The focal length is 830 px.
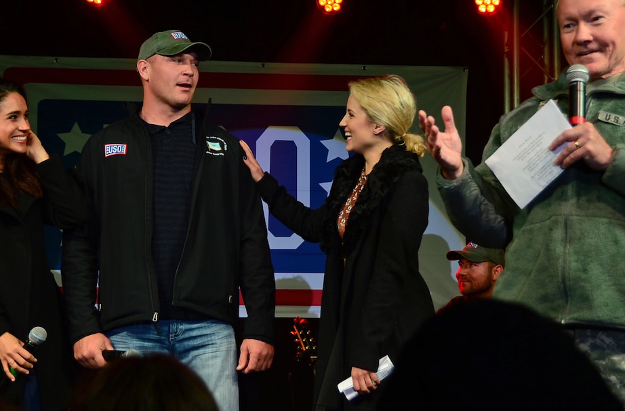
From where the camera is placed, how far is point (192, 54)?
366cm

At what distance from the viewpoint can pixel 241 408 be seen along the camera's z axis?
3792mm

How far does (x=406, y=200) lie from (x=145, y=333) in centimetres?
113

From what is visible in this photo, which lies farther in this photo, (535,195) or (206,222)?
(206,222)

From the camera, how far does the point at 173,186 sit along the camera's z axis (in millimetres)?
3355

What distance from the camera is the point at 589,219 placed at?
201 centimetres

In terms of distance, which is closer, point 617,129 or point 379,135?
point 617,129

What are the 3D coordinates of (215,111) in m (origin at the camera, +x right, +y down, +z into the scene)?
(-0.70, -0.68, 6.00)

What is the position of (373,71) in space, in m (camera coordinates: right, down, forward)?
(0.46, -1.00, 6.22)

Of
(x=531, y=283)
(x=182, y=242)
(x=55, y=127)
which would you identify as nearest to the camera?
(x=531, y=283)

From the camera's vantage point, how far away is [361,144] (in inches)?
141

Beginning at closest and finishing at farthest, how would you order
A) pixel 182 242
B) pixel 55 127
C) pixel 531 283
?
pixel 531 283 < pixel 182 242 < pixel 55 127

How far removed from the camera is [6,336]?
3.03 m

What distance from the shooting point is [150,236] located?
3.25 metres

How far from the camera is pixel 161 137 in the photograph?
11.4 ft

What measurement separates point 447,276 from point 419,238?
107 inches

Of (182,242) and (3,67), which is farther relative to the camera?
(3,67)

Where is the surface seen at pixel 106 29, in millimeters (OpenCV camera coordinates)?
(-1565, -1334, 6310)

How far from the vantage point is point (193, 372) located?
44.8 inches

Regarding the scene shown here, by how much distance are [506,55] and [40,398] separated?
4.20m

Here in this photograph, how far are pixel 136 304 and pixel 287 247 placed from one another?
2.80 metres

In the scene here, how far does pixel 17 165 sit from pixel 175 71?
0.76 m

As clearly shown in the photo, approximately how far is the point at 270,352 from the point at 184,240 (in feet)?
1.90
